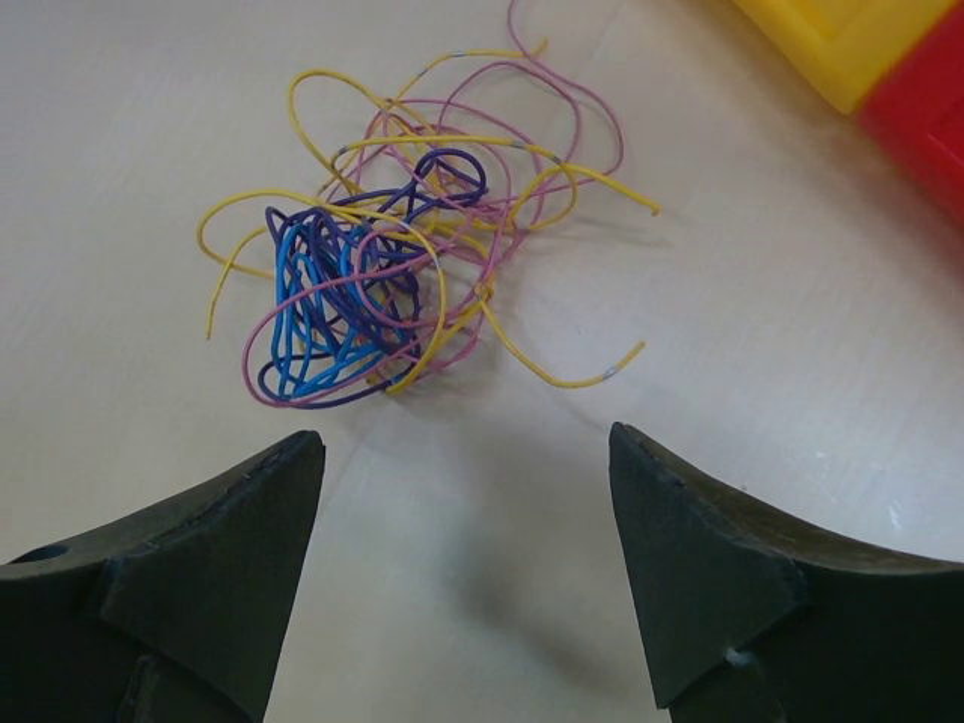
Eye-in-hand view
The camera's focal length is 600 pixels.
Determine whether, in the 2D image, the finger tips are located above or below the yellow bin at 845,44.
below
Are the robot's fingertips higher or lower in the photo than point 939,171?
lower
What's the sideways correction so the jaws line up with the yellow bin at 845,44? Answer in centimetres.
9.6 right
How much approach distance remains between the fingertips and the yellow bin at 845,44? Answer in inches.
2.9
